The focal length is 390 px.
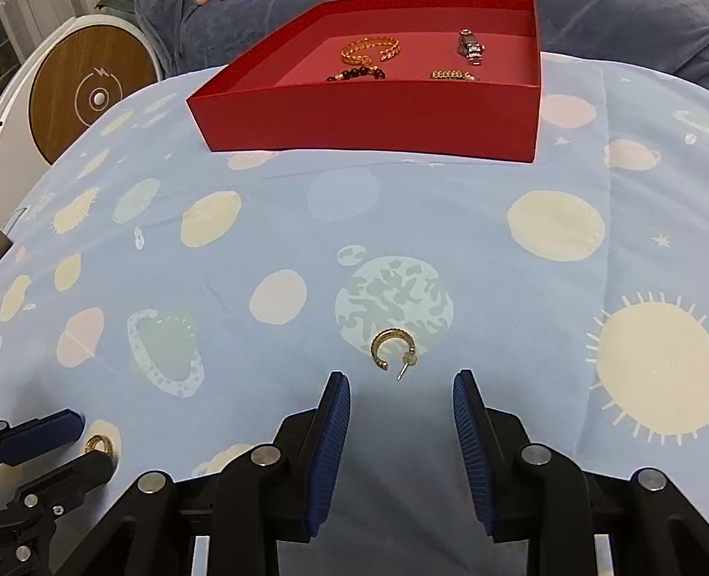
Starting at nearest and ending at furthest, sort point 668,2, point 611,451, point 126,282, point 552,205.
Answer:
point 611,451
point 552,205
point 126,282
point 668,2

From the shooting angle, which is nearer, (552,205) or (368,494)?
(368,494)

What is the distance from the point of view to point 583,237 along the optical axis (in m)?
0.16

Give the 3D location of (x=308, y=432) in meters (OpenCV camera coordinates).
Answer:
(-0.012, 0.036, 0.093)

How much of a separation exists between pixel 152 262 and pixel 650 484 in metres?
0.26

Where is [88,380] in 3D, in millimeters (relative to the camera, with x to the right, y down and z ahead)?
(-153, 53, 182)

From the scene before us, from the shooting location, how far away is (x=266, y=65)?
318 mm

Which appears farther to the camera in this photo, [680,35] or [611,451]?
[680,35]

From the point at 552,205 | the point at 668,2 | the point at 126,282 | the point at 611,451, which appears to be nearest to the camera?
the point at 611,451

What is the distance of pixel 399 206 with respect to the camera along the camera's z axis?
20.0 centimetres

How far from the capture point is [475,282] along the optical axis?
164 millimetres

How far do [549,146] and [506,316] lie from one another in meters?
0.13

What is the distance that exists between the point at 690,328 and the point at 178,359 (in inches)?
9.34

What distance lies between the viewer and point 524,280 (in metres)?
0.16

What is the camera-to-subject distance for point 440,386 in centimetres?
14.2

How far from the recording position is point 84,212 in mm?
297

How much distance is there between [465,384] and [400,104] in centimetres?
15.8

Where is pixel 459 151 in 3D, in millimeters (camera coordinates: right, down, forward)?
(60, -79, 212)

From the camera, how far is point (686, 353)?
0.384ft

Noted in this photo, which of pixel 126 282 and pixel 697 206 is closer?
pixel 697 206

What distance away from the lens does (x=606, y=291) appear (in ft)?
0.47

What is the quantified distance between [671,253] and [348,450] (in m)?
0.17

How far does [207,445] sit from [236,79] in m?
0.28
